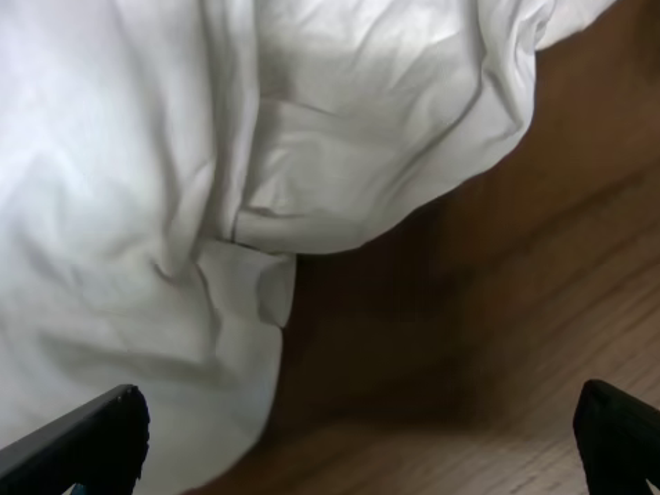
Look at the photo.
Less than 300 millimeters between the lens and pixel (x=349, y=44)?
Yes

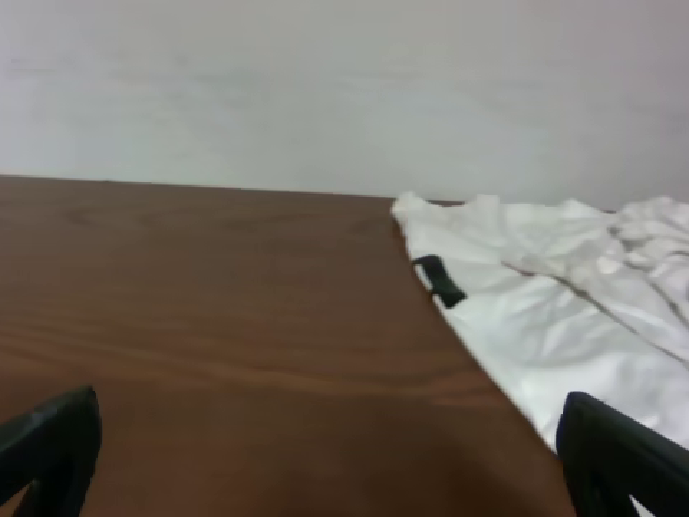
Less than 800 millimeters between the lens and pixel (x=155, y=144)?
Yes

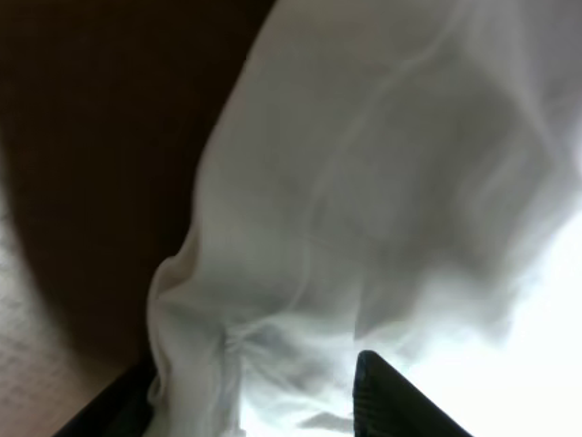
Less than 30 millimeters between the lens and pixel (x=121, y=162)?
No

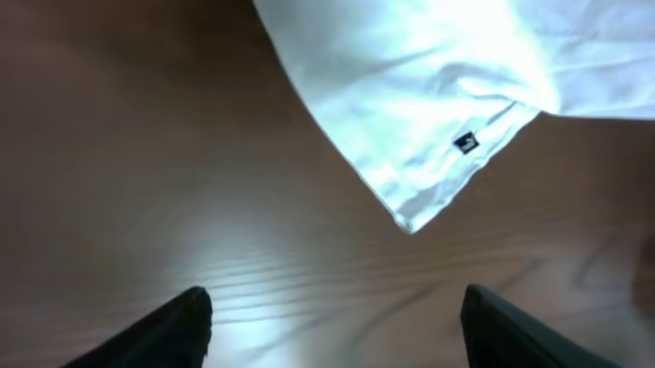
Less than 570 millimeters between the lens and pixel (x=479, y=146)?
Yes

